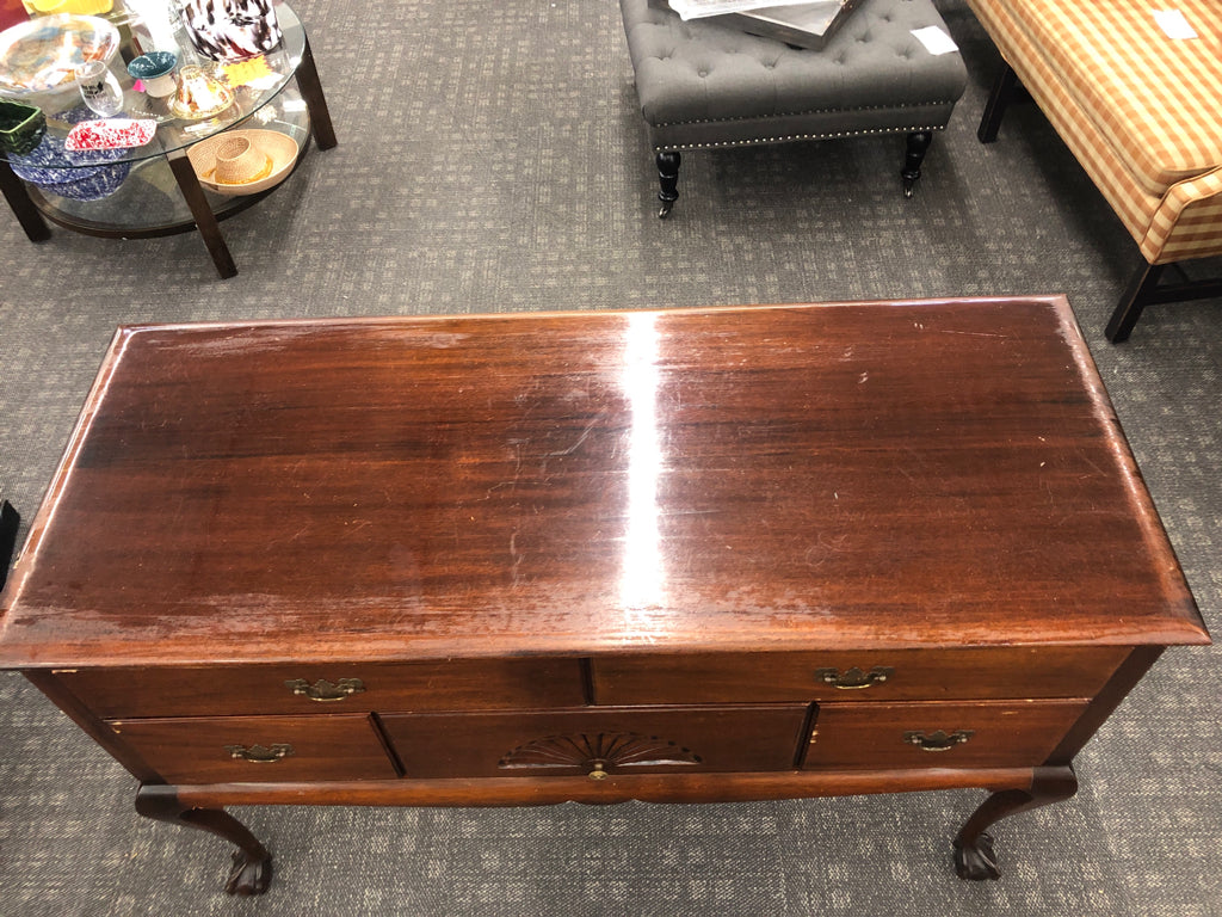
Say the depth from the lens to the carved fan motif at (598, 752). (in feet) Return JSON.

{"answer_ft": 6.3}

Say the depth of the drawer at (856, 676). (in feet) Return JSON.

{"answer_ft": 5.7}

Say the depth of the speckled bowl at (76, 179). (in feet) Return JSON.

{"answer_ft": 9.8}

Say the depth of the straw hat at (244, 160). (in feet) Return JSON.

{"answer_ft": 10.1}

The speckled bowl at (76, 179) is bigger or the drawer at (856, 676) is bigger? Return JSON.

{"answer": "drawer"}

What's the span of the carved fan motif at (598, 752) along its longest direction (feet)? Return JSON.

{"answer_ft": 1.0}

